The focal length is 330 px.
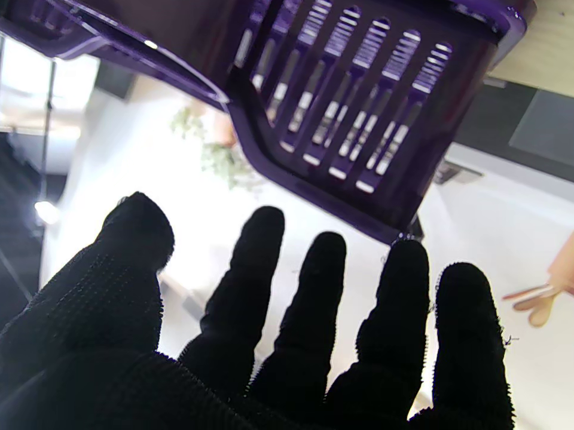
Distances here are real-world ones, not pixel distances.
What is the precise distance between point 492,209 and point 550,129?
139mm

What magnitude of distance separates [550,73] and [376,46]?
1.010ft

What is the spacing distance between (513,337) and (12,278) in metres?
3.771

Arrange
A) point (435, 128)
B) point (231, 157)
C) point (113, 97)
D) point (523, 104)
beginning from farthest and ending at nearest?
point (113, 97), point (231, 157), point (523, 104), point (435, 128)

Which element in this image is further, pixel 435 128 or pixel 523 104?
pixel 523 104

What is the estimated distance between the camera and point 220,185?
0.850 m

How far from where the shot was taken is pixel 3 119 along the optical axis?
247.1 cm

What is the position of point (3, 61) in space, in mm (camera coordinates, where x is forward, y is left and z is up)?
(2267, 2033, 1101)

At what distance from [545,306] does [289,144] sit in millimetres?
514

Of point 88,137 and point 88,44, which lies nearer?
point 88,44

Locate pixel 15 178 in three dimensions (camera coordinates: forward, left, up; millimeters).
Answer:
(3811, 3279, 436)

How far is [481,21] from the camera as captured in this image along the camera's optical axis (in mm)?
199

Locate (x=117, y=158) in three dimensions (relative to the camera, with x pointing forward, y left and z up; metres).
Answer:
(0.998, 0.525, 0.175)

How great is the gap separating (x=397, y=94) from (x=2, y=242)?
13.577 feet

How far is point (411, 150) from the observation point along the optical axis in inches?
8.30

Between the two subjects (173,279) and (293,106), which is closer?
(293,106)

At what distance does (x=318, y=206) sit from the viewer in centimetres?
22.1

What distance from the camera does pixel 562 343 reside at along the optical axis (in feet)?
1.613

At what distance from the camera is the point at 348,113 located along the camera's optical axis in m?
0.216

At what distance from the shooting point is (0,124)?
2.481m

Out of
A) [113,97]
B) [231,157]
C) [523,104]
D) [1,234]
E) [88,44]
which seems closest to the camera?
[88,44]

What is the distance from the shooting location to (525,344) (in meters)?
0.524

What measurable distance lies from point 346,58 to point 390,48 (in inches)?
1.05
